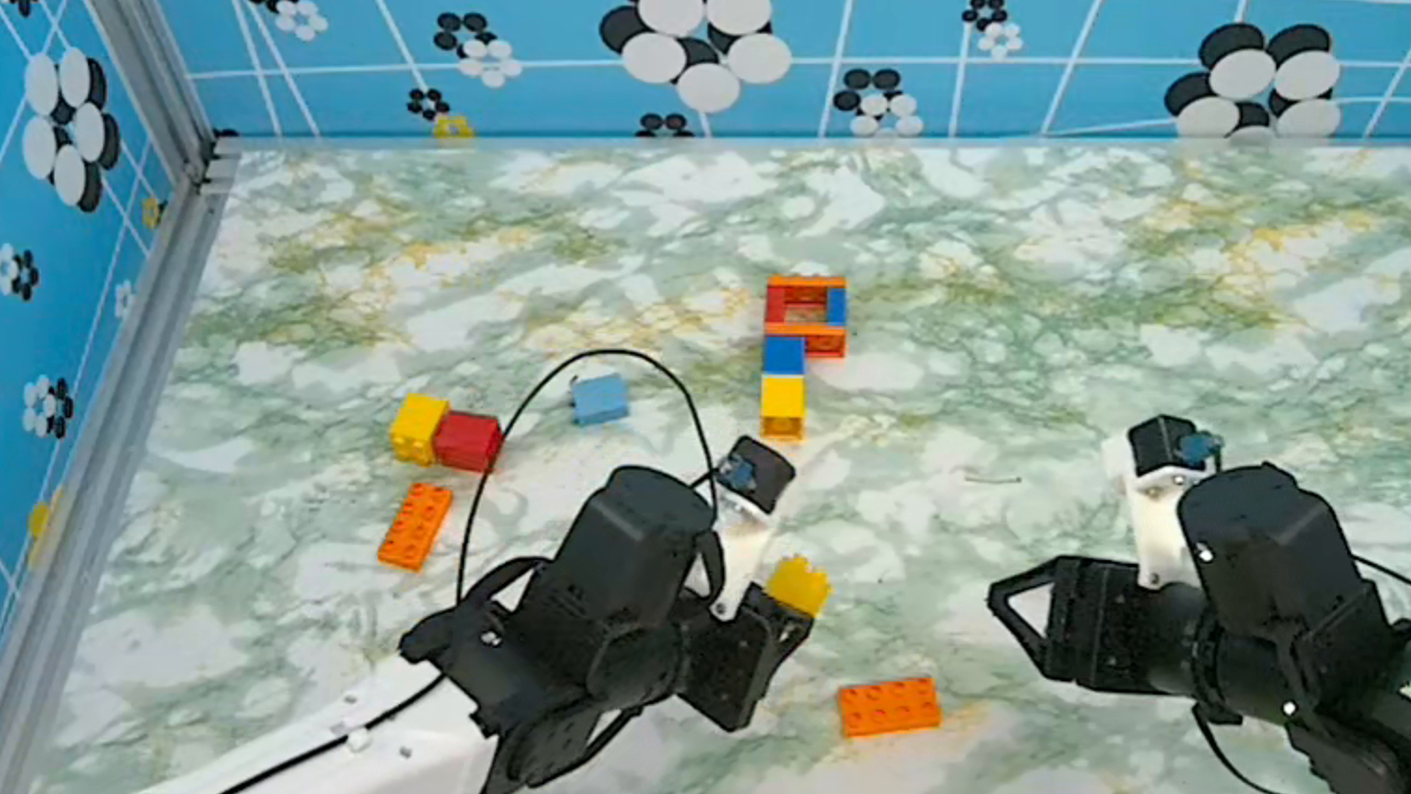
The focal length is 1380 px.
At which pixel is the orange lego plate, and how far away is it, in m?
(809, 308), 1.098 m
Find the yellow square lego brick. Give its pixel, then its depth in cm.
(412, 431), 101.5 cm
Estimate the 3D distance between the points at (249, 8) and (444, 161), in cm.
20.3
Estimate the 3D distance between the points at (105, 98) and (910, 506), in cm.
73.0
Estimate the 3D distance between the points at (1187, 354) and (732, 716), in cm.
52.2
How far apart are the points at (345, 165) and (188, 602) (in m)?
0.414
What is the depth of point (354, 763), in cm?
53.6
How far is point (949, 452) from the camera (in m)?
1.032
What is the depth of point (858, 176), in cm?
120.9
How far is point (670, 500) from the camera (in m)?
0.675
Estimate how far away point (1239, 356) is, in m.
1.082
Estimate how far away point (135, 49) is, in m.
1.152
